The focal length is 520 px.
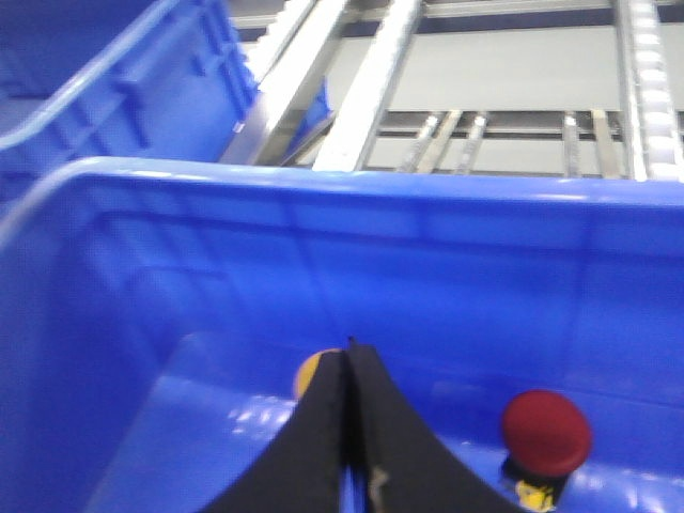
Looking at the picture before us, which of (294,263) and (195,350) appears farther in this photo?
(195,350)

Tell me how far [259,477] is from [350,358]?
0.131 feet

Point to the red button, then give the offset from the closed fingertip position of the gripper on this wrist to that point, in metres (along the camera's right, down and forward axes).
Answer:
(546, 425), offset (0.091, 0.051, 0.125)

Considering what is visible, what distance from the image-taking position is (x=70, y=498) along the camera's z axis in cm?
31.8

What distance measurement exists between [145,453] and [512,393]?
239 mm

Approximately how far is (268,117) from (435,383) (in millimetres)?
365

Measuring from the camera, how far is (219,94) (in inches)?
21.53

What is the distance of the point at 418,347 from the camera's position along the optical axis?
331 millimetres

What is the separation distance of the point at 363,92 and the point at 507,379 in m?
0.409

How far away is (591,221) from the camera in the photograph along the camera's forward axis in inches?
8.59

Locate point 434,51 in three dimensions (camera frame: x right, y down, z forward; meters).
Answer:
(0.140, -0.282, 0.774)

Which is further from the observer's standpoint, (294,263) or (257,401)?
(257,401)

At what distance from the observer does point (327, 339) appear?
14.00 inches

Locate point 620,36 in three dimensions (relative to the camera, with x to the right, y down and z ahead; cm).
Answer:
(34.4, -25.3, 64.9)

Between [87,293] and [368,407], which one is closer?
[368,407]

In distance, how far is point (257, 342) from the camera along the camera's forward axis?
0.388 meters

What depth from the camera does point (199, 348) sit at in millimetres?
394

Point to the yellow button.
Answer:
[307, 371]

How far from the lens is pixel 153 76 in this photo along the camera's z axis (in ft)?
1.423
